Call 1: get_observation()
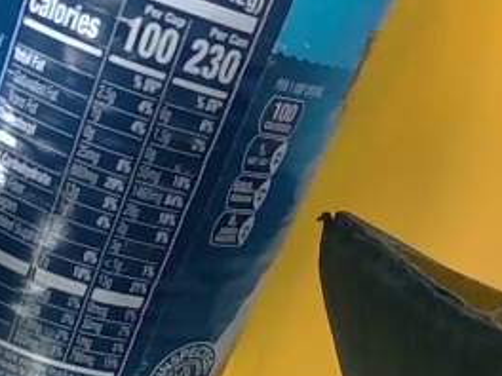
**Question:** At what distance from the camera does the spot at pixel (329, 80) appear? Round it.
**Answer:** 13 centimeters

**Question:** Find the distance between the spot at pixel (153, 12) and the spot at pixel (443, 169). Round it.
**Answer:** 15 centimeters

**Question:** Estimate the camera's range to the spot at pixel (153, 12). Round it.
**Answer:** 11 centimeters

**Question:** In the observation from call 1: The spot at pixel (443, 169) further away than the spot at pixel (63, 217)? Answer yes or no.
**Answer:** Yes

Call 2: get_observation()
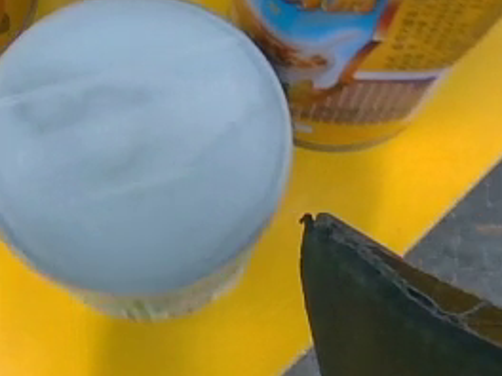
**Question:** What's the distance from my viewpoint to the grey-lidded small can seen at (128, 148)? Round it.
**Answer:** 15 centimeters

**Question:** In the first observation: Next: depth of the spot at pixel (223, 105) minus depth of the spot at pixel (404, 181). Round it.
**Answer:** -11 centimeters

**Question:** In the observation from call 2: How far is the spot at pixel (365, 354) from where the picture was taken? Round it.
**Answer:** 12 centimeters

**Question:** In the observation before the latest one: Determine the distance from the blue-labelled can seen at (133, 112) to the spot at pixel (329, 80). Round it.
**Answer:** 3 centimeters

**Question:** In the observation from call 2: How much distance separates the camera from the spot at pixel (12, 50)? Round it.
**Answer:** 15 centimeters

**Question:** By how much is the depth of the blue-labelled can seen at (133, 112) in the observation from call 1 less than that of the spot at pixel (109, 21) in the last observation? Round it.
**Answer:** 4 centimeters

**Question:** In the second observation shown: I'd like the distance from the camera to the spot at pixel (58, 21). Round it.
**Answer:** 16 centimeters

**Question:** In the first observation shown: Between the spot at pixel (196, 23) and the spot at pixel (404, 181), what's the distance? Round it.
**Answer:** 13 centimeters

